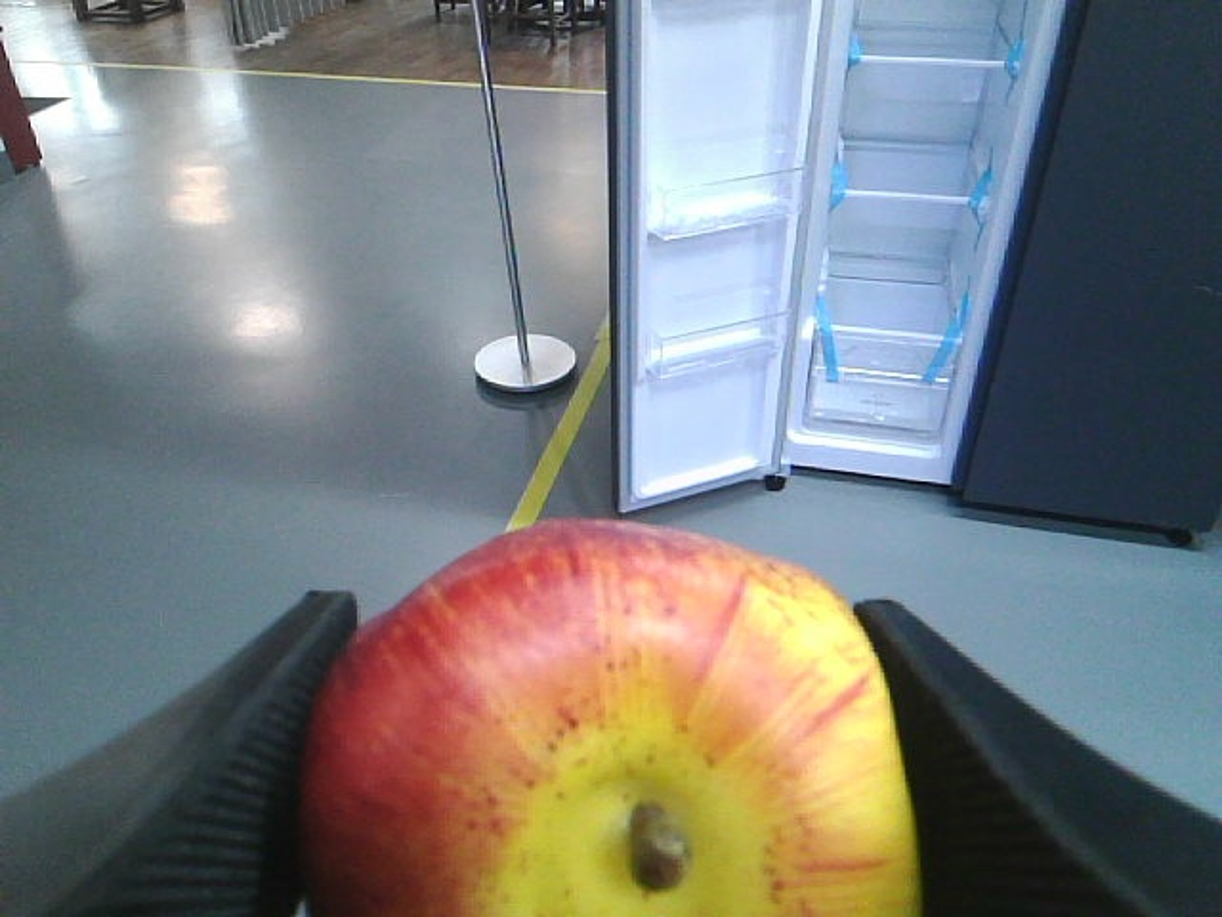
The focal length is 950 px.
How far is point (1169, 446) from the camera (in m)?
1.780
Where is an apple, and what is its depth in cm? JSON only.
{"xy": [613, 717], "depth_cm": 9.3}
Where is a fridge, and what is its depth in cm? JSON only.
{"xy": [821, 161], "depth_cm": 167.6}
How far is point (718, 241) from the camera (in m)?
1.651
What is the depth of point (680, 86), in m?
1.484
